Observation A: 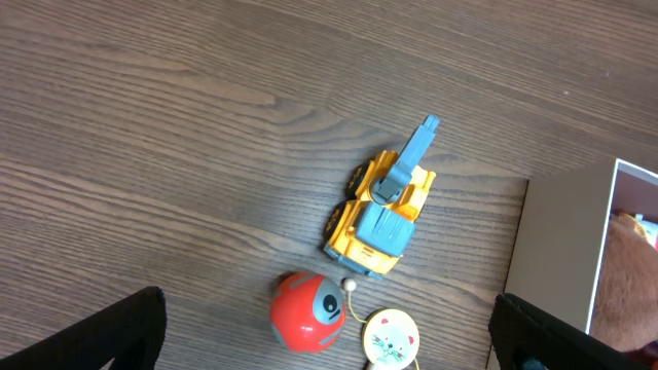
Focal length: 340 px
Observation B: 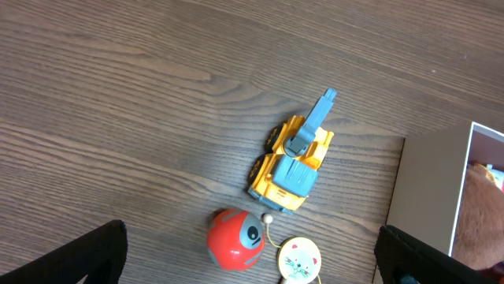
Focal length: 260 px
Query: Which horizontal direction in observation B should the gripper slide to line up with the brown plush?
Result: right
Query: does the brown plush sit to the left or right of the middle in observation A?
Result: right
